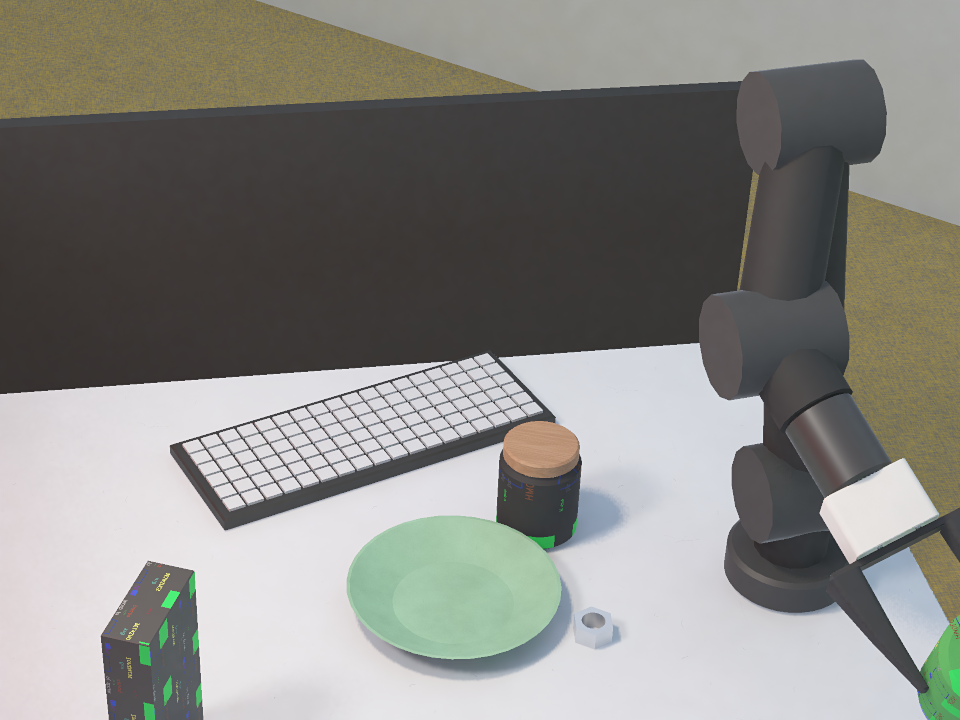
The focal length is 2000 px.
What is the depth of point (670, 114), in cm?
222.6
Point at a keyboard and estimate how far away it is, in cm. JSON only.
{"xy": [356, 438], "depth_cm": 194.5}
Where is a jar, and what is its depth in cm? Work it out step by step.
Location: (540, 482)
Edges: (535, 541), (542, 421)
Apparent span = sqrt((542 - 535)**2 + (541 - 421)**2) = 120 px
True span ~ 11.0 cm
Depth = focal length * true span / apparent span = 2000 * 11.0 / 120 = 183.3 cm
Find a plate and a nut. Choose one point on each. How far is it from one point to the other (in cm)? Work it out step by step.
Plate: pixel (453, 587), depth ~ 179.3 cm
Nut: pixel (590, 634), depth ~ 173.2 cm
Gap across the image ~ 12.4 cm
Depth gap = 179.3 - 173.2 = 6.1 cm
Straight-line distance = sqrt(gap across the image**2 + depth gap**2) = sqrt(12.4**2 + 6.1**2) = 13.8 cm
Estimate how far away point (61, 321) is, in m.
2.240
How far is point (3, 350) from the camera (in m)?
2.248
